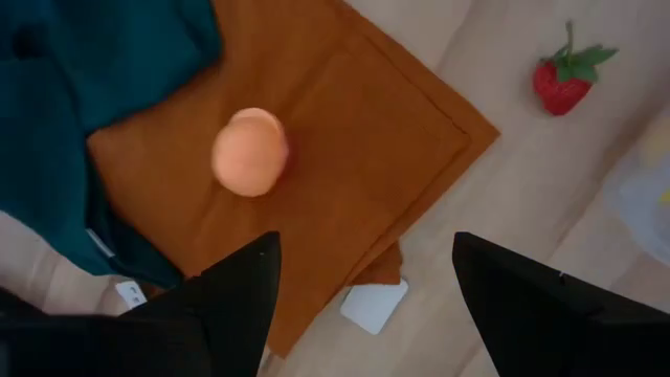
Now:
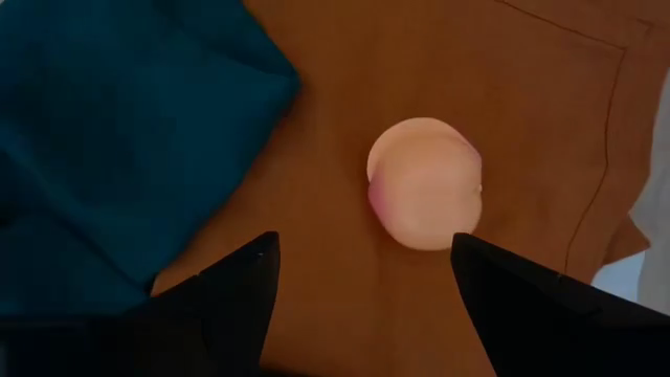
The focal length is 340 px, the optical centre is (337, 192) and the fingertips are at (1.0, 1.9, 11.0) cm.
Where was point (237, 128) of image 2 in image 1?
[168, 67]
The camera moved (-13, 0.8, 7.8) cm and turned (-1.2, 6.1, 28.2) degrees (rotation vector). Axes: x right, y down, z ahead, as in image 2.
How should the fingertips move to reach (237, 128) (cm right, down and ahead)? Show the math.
Same point in image 1: (168, 67)
Lens distortion: small
With the camera's turn undone = (168, 67) rotated by (1.2, -6.1, -28.2) degrees = (75, 161)
Shift in x = 75 - 237 = -162 px
Pixels from centre = 75 - 337 = -262 px
Depth = (focal length * move right - pixels from centre * move ahead) / shift = (340 * (-13) - (-262) * 7.8) / (-162) = (-4420 - (-2043.6)) / (-162) = -2376.4 / (-162) = 14.7 cm
Right of the camera = (x - centre x) * depth / focal length = (237 - 337) * 14.7 / 340 = -4.3 cm
Down from the camera = (y - centre y) * depth / focal length = (128 - 192) * 14.7 / 340 = -2.8 cm
From the fingertips = (right, down, depth) - fingertips = (-4.3, -2.8, 14.7) - (1.0, 1.9, 11.0) = (-5.3, -4.7, 3.7) cm
Between the fingers? no
